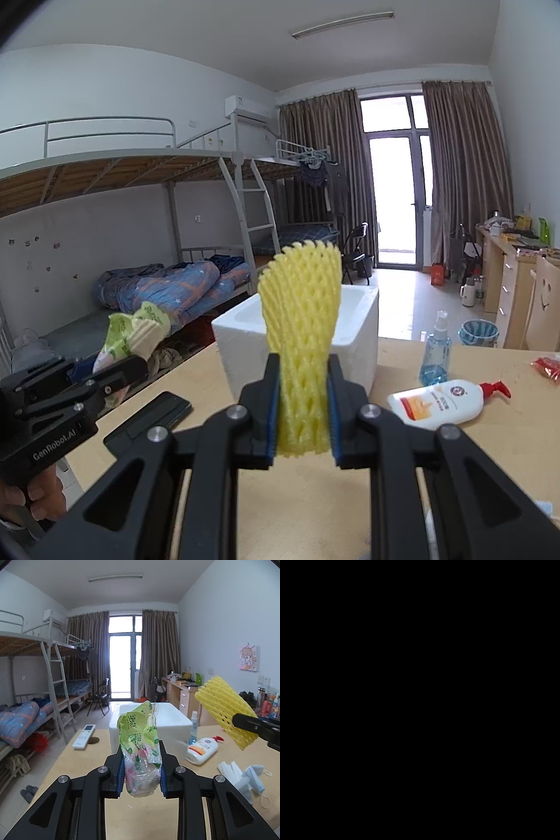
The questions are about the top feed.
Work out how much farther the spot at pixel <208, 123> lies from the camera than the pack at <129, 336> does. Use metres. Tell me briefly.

Around 2.59 m, I think.

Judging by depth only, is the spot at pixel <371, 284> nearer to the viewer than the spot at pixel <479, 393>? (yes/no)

No.

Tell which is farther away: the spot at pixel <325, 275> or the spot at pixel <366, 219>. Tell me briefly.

The spot at pixel <366, 219> is the more distant one.

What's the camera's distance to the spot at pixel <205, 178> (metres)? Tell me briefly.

Estimated at 2.71 m.

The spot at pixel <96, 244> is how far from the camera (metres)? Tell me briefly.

Around 1.88 m.

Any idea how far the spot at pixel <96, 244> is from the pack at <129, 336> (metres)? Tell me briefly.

Straight line: 2.30 m.

